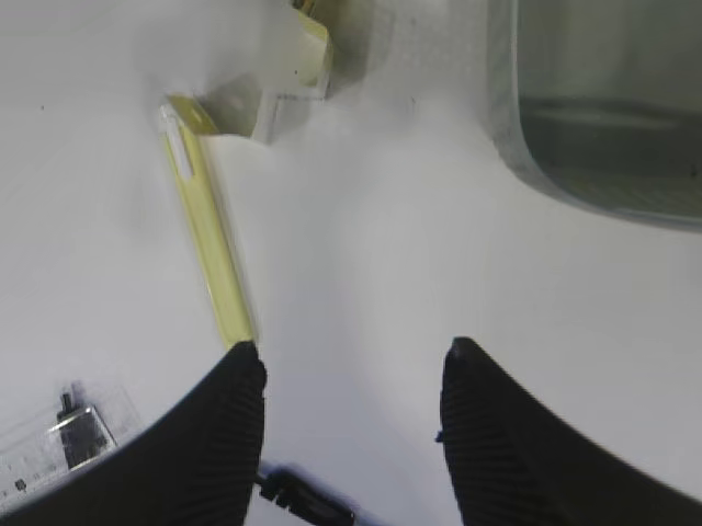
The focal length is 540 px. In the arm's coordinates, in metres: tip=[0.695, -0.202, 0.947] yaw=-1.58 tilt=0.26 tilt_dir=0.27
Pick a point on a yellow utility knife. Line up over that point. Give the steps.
Yellow utility knife: pixel (187, 121)
Going straight down, the gripper lands at: (363, 240)
Gap right in the image ≈ -0.079 m
Gap up in the image ≈ 0.057 m
Image right, in the arm's axes = (cos(yaw), sin(yaw)) = (cos(-1.58), sin(-1.58)) = (-0.009, -1.000)
Image up, in the arm's axes = (-sin(yaw), cos(yaw)) = (1.000, -0.009)
Move = gap right × image right + gap up × image up = -0.079 × (-0.009, -1.000) + 0.057 × (1.000, -0.009) = (0.058, 0.078) m
Goal = tip + move = (0.695, -0.202) + (0.058, 0.078) = (0.753, -0.124) m
Length of the move = √(0.058² + 0.078²) = 0.097 m
Lined up before moving (within 0.02 m)? 0.097 ≥ 0.02, so no
